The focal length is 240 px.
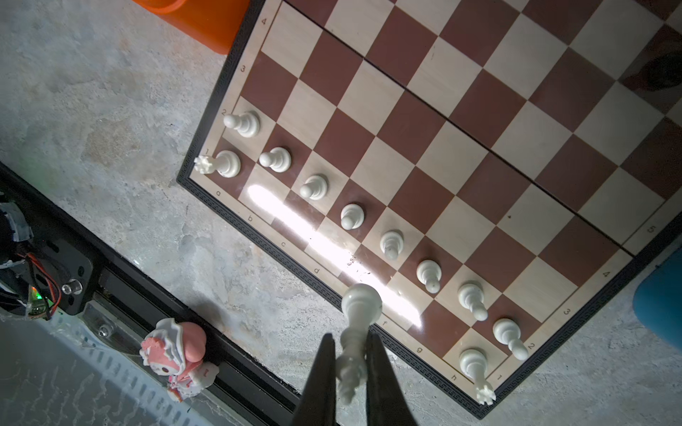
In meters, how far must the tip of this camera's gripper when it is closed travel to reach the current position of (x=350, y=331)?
0.006

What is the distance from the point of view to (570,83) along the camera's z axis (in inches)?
5.22

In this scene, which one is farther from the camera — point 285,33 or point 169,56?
point 169,56

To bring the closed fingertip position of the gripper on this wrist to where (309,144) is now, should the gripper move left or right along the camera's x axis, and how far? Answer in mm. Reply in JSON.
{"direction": "left", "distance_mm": 27}

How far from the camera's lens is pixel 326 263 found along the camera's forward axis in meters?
0.176

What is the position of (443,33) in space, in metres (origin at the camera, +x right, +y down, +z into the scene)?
(0.054, -0.095, 0.139)

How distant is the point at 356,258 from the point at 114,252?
0.765ft

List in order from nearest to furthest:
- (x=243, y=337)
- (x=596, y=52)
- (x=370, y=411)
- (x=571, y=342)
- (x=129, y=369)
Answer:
(x=370, y=411) → (x=596, y=52) → (x=571, y=342) → (x=243, y=337) → (x=129, y=369)

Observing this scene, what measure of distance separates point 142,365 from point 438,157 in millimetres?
325

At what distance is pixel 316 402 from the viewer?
0.062m

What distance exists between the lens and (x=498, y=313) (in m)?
0.161

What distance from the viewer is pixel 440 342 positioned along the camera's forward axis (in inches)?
6.73

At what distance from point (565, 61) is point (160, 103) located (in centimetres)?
27.7

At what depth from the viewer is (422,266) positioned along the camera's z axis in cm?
15.9

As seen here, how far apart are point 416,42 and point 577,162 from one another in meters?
0.113

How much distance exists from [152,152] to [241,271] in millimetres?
119

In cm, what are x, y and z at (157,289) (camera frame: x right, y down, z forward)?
(-18.0, 6.9, 22.3)

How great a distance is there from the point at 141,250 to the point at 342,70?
0.232m

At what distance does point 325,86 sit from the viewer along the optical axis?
0.155 meters

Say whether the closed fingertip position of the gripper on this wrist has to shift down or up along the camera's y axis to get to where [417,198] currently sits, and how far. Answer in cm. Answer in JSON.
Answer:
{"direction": "up", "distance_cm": 5.7}

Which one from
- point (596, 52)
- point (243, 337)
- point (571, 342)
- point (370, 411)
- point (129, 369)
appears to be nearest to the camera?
point (370, 411)

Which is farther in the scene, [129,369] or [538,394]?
[129,369]

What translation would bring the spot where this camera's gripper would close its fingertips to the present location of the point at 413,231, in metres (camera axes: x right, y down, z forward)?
(0.043, -0.037, 0.067)

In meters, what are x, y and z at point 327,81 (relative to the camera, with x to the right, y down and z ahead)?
(-0.015, -0.077, 0.154)

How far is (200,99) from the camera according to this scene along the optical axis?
0.187m

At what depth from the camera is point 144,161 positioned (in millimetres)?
204

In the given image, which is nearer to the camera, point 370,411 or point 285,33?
point 370,411
